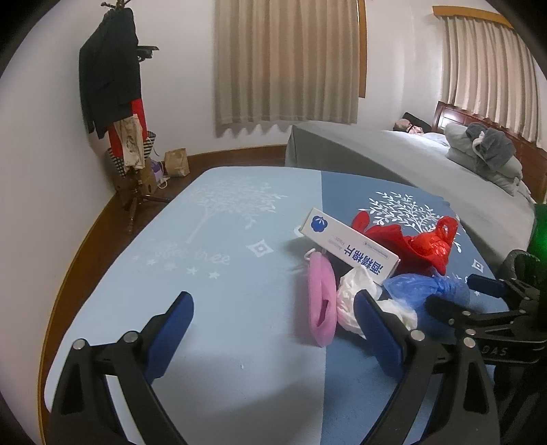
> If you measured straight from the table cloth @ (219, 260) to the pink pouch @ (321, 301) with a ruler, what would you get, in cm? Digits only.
13.2
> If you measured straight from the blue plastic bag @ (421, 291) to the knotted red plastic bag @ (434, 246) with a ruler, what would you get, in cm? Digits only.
9.0
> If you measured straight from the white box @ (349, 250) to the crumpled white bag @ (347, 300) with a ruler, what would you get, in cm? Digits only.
5.1
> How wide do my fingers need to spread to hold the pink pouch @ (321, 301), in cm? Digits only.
2.2
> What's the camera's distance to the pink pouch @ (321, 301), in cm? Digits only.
15.2
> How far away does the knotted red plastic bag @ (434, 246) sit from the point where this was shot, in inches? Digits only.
7.8
